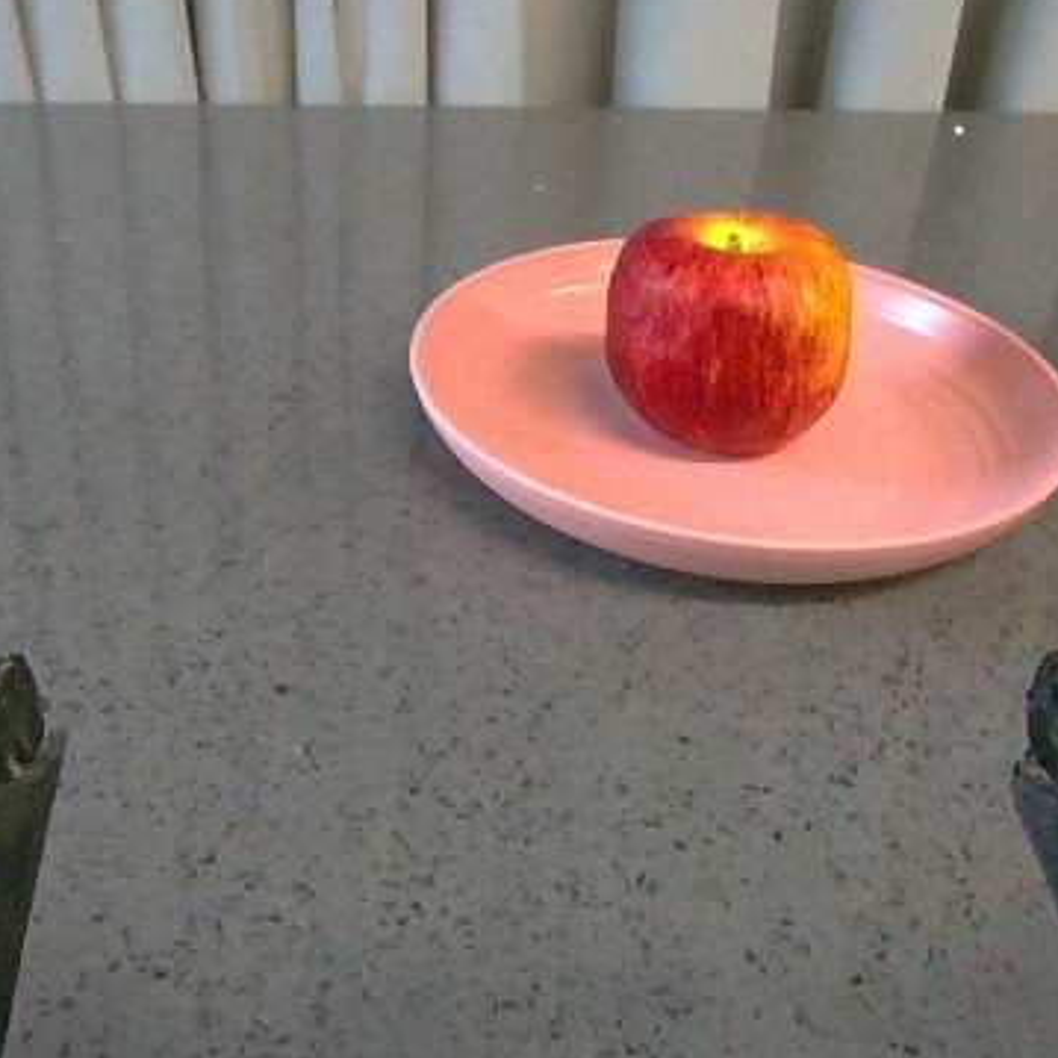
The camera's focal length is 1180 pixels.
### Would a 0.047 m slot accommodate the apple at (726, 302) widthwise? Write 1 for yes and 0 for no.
0

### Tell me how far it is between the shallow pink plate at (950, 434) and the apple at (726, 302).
0.095 m

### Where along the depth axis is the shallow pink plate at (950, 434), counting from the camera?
0.354 m

